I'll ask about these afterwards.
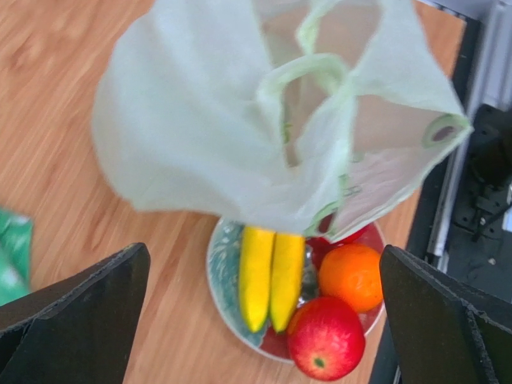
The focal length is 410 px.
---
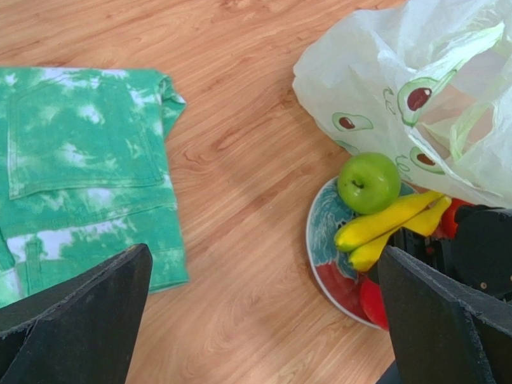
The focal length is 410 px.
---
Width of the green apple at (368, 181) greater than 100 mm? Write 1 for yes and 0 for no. 0
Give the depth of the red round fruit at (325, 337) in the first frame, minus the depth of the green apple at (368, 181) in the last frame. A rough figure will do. -112 mm.
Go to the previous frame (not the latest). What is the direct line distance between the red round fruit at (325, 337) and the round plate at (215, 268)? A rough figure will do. 146 mm.
